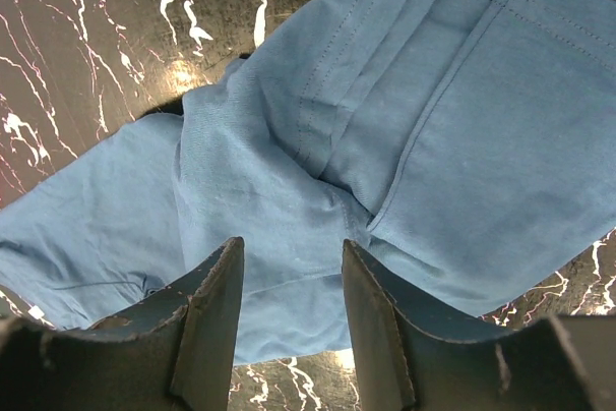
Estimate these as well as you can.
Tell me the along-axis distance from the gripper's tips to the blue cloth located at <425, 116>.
Roughly 2.8 in.
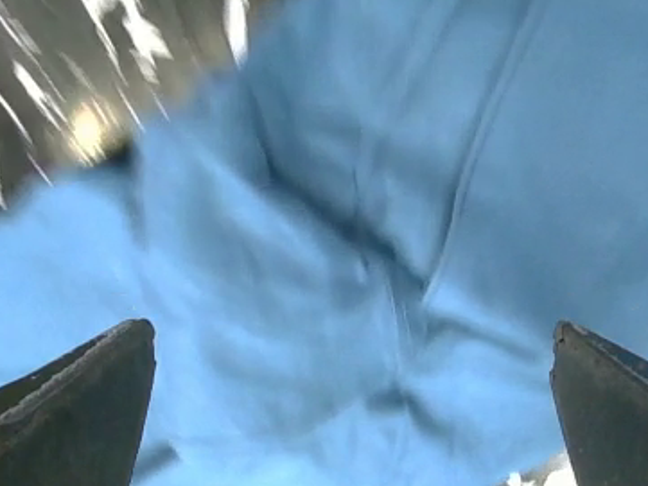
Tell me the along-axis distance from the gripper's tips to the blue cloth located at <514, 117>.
Roughly 4.1 in.
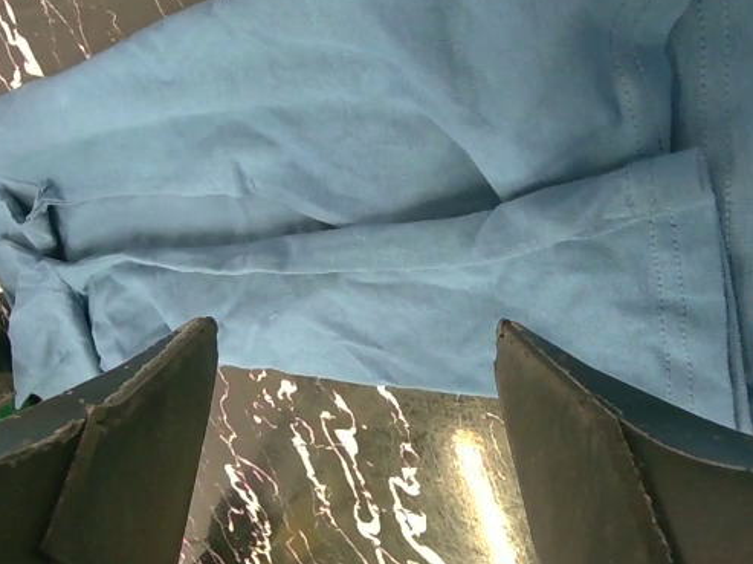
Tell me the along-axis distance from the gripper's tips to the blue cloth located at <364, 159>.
Roughly 3.9 in.
